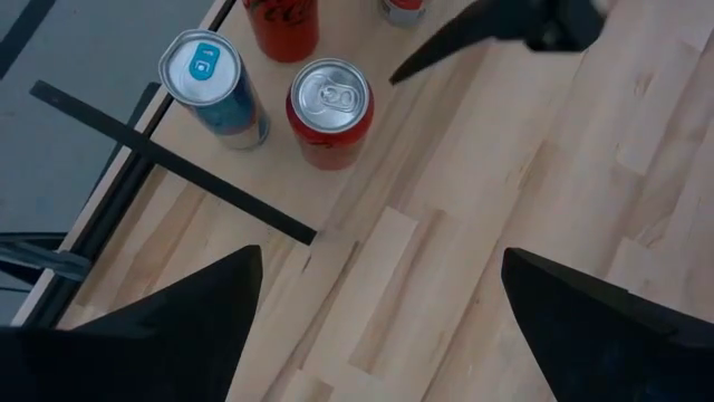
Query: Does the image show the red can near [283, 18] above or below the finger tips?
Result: above
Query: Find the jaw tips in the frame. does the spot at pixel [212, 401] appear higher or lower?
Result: lower
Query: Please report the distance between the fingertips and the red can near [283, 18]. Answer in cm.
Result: 26.5cm
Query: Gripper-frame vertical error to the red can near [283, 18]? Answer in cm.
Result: up: 9.9cm
